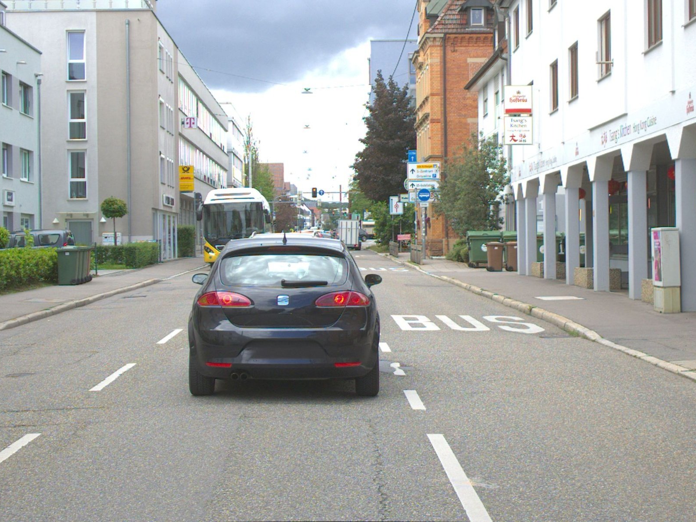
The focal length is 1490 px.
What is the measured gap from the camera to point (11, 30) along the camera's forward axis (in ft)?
185

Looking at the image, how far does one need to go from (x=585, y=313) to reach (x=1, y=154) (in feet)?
112

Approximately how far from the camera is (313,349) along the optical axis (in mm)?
12651

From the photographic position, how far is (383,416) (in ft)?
40.1

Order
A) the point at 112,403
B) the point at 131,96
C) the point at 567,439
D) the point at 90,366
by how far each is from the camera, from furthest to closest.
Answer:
the point at 131,96, the point at 90,366, the point at 112,403, the point at 567,439

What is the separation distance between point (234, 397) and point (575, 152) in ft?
86.4

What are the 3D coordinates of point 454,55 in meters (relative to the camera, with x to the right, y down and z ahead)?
(5.57, -10.67, 77.93)

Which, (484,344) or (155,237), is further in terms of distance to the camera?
(155,237)

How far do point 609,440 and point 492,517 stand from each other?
128 inches

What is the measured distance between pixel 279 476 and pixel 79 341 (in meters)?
12.2

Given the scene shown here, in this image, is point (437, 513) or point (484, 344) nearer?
point (437, 513)

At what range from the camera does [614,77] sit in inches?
1270

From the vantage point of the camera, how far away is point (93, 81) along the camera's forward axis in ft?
228

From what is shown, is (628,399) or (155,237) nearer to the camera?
(628,399)

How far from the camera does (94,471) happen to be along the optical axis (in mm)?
9531

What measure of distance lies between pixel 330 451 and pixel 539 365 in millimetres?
7082

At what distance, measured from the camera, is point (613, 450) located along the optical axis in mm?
10469

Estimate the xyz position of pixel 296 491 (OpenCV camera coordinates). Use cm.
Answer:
(-30, 133, 869)

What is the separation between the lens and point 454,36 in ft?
255

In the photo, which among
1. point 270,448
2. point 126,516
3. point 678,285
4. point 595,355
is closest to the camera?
point 126,516

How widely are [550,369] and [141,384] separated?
4.59 meters

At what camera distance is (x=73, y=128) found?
69.5 meters

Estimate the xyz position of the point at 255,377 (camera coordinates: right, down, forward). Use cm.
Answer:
(-79, 99, 1270)
